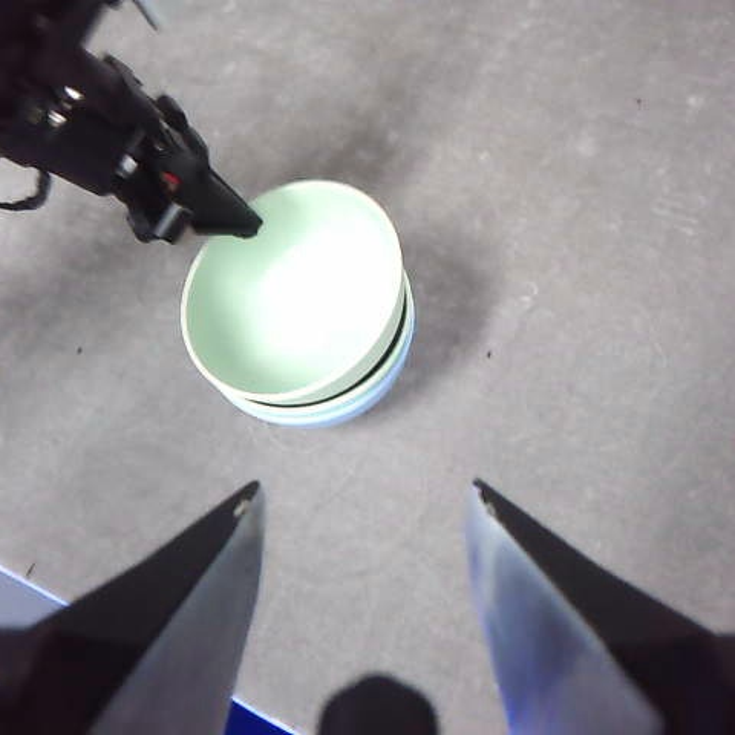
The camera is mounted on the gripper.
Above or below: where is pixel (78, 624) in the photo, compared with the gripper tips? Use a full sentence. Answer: In the photo, pixel (78, 624) is below the gripper tips.
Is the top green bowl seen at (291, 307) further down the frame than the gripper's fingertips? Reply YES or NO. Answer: NO.
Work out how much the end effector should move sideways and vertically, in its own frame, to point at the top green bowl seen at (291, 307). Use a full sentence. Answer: The sideways and vertical offset from the gripper's axis to the top green bowl seen at (291, 307) is 4.7 cm to the left and 5.1 cm down.
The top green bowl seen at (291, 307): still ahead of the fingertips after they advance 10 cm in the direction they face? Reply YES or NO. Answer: YES
